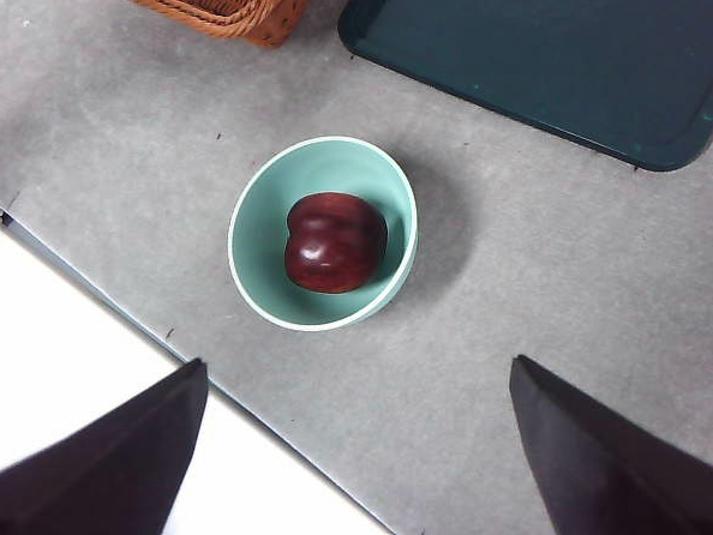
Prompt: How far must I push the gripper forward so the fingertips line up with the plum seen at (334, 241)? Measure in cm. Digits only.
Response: 18.8

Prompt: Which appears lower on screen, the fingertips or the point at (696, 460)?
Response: the point at (696, 460)

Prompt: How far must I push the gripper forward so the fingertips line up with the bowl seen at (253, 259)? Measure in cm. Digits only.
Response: 21.7

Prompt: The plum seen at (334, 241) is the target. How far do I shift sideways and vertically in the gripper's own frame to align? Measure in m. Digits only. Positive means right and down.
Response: [-0.015, 0.039]

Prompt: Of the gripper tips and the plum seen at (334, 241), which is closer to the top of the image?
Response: the plum seen at (334, 241)

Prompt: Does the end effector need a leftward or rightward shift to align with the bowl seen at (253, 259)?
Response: left

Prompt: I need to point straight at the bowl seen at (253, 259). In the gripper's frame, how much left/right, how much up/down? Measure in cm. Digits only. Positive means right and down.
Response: [-6.8, 6.2]

